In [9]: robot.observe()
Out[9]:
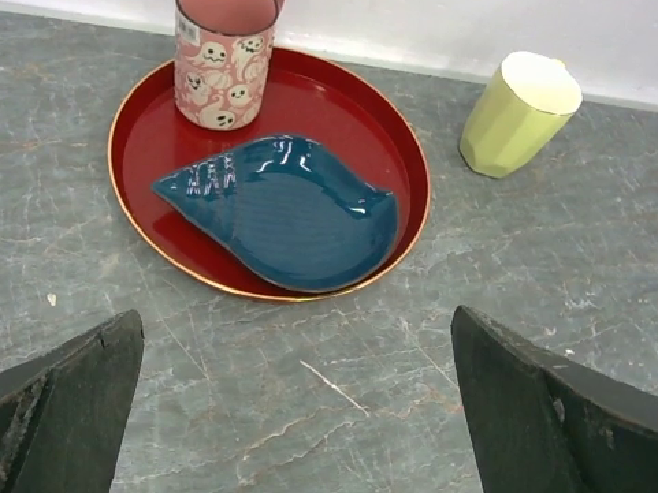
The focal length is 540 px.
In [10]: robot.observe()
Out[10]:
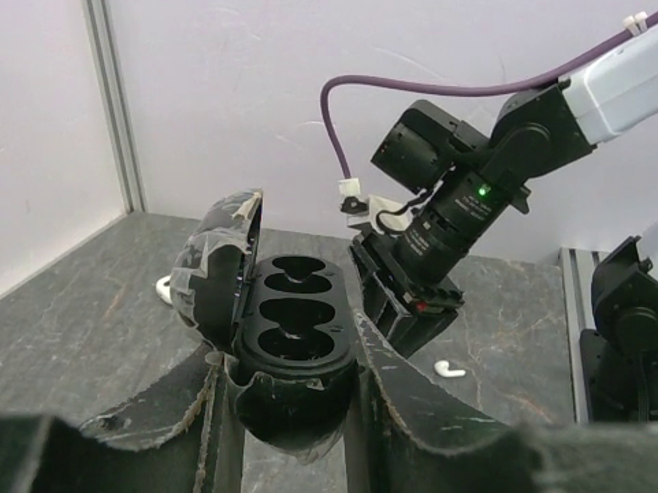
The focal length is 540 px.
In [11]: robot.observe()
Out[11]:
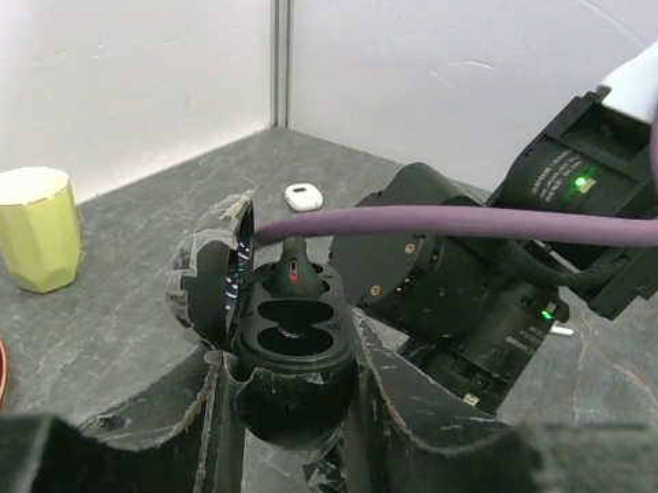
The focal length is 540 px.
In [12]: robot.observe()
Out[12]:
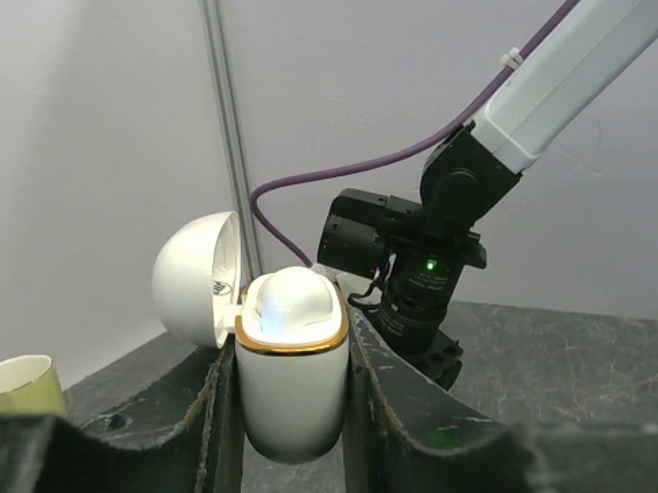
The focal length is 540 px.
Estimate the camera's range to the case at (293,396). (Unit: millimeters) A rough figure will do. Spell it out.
One hundred two millimetres

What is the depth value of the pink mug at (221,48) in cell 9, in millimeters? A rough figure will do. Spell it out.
Four hundred thirty-eight millimetres

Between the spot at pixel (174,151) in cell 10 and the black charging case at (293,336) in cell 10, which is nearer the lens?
The black charging case at (293,336) in cell 10

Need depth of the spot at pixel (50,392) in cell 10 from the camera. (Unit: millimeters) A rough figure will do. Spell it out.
Five hundred thirty-six millimetres

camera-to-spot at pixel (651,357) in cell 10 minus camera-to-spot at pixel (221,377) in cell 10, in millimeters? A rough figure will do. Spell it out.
Three hundred sixty-three millimetres

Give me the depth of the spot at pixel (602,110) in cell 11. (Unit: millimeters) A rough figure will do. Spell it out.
Two hundred fifty-six millimetres

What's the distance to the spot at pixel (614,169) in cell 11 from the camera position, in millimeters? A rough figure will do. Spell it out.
Two hundred thirty-five millimetres

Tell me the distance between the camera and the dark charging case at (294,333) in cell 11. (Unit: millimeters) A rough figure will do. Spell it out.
One hundred twenty-two millimetres

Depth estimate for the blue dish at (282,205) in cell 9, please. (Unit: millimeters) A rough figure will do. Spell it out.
Four hundred eighty-five millimetres

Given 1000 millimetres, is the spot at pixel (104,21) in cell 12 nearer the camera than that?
Yes

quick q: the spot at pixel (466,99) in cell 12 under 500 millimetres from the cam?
No

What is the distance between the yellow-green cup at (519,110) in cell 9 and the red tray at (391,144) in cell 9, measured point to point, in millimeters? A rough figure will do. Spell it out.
One hundred thirty-three millimetres

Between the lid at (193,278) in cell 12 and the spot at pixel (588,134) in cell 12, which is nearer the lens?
The lid at (193,278) in cell 12

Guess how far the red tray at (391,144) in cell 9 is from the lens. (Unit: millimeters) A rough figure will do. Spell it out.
Five hundred seventy-eight millimetres

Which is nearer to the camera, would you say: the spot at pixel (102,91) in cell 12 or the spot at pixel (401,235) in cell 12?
The spot at pixel (401,235) in cell 12

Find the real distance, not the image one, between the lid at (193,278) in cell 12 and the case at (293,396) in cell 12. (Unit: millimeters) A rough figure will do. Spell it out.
Thirty-one millimetres

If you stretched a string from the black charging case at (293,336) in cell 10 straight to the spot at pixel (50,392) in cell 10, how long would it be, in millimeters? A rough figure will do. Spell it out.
Five hundred twenty-six millimetres

